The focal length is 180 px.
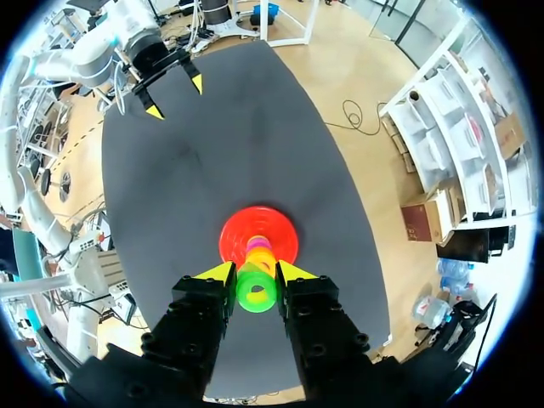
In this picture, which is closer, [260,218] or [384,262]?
[260,218]

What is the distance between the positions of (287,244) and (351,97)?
151.4cm

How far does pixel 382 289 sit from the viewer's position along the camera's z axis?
0.368 m

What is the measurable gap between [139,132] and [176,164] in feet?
0.637

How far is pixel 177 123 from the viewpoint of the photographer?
0.426 m

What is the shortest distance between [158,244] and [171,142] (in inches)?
10.56

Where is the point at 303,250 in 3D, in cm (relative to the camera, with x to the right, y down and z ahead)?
(9.4, 11.6, 38.7)

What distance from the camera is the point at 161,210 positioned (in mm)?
400

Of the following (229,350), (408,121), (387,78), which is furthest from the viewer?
(387,78)

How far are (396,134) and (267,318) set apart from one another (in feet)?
5.471

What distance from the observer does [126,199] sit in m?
0.405

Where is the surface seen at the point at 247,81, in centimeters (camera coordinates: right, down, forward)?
(-4.2, -33.9, 43.8)

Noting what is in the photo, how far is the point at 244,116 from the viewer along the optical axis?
1.392ft

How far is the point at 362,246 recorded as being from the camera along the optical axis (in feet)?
1.262

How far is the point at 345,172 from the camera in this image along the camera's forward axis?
1.327 feet

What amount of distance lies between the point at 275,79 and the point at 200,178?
13.82 inches

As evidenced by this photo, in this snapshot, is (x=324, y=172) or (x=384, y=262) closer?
(x=324, y=172)

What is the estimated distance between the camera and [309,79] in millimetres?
1270

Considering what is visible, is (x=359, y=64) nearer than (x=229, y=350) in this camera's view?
No

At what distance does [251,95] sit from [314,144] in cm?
21.7

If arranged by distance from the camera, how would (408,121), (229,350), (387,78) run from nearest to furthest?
(229,350) → (408,121) → (387,78)

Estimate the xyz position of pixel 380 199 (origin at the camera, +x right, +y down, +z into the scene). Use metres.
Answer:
(0.903, 0.004, 1.165)

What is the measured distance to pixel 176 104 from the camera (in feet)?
1.424
